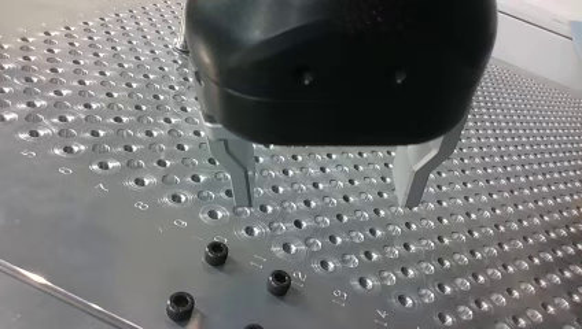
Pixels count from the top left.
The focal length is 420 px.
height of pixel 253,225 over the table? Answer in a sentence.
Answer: Measured up from the table, pixel 253,225 is at 0.0 centimetres.
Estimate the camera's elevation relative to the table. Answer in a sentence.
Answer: The camera is 14.0 centimetres above the table.
